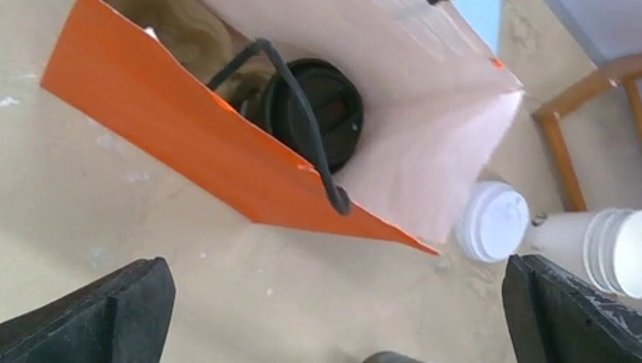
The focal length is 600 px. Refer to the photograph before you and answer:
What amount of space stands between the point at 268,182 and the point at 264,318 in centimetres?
23.5

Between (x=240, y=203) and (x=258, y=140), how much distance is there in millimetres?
224

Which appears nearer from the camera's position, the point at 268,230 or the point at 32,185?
the point at 32,185

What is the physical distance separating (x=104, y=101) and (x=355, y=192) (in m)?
0.181

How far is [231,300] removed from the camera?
54.6 centimetres

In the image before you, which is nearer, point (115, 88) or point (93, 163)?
point (115, 88)

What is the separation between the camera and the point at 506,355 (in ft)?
2.275

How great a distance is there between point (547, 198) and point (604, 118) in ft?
0.487

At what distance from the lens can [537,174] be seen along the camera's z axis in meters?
0.711

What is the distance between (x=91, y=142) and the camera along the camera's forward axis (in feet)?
1.617

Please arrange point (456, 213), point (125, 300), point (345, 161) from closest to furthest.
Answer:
point (125, 300) < point (456, 213) < point (345, 161)

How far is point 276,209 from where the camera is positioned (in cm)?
43.2

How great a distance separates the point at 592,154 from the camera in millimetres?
751

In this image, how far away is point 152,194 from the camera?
0.514m

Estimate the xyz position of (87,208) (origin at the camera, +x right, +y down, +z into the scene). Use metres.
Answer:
(-0.183, 0.021, 0.493)

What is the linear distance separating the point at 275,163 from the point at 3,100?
0.890ft

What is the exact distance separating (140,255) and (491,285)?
1.268 feet

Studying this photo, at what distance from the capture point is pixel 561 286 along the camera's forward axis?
12.1cm

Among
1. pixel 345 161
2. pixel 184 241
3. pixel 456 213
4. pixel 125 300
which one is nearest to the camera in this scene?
pixel 125 300

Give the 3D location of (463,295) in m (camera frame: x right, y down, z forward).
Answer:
(0.159, 0.126, 0.662)

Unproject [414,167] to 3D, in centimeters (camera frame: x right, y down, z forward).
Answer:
(6.0, -0.9, 38.2)

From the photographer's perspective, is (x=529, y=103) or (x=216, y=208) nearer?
(x=216, y=208)

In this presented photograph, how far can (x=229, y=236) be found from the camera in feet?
1.784
